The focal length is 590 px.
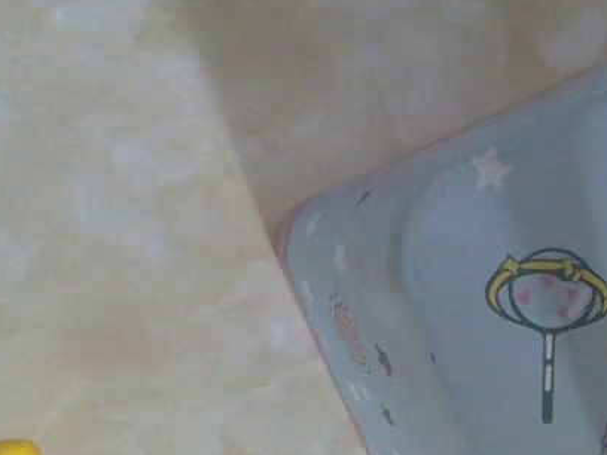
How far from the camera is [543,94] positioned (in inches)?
6.75

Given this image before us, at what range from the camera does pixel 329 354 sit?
0.468 ft

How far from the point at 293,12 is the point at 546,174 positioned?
0.295ft

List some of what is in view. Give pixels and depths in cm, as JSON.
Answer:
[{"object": "table", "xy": [61, 198], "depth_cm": 13.5}]

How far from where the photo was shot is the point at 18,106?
13.3 cm

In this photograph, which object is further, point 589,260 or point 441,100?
point 441,100

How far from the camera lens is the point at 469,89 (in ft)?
0.539

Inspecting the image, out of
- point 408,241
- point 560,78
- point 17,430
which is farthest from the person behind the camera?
point 560,78

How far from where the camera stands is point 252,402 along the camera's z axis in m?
0.146

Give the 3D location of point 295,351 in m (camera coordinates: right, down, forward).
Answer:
(-0.002, 0.032, 0.149)

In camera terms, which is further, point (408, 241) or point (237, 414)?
point (237, 414)

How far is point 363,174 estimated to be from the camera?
154mm

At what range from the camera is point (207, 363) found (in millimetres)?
143

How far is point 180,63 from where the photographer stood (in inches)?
5.62

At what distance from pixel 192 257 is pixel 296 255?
0.025 m

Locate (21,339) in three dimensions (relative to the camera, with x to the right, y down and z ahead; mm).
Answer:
(-63, 25, 132)

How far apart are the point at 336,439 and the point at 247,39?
0.343ft

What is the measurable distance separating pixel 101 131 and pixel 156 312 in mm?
44
